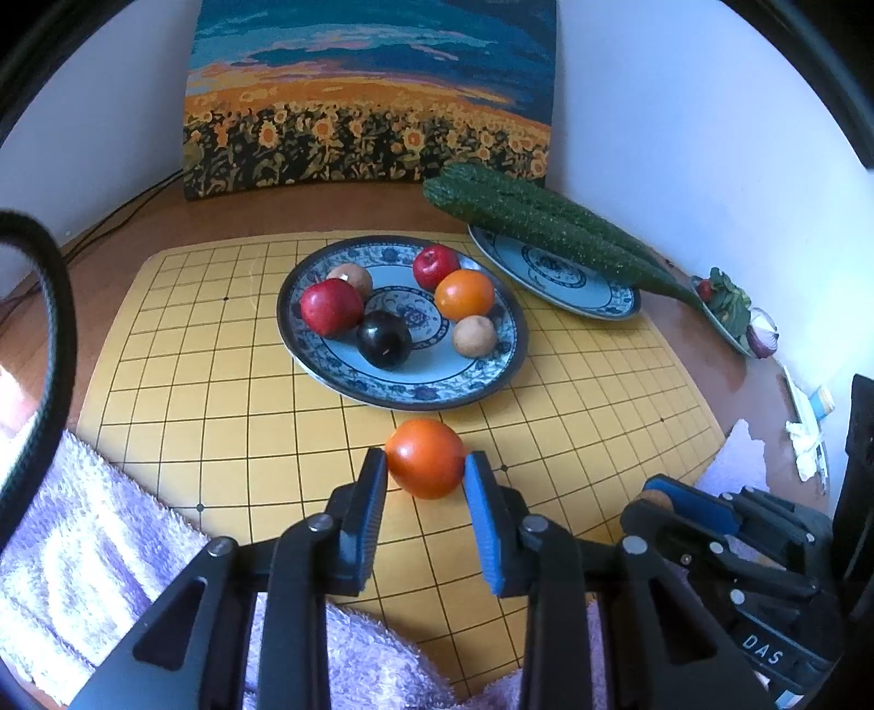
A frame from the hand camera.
If you slide a sheet of paper up over the printed photo from its bottom edge, which of the sunflower painting or the loose orange fruit at x=426, y=456 gets hidden first?
A: the sunflower painting
B: the loose orange fruit
-> B
If the true camera distance of the sunflower painting were mistakenly recorded as the distance of the loose orange fruit at x=426, y=456, would the recorded value for the loose orange fruit at x=426, y=456 be too low or too high?
A: too high
B: too low
-> A
If the lens is focused on the sunflower painting, should I tell the photographer to turn the focus nearer or farther to sharpen the loose orange fruit at x=426, y=456?
A: nearer
B: farther
-> A
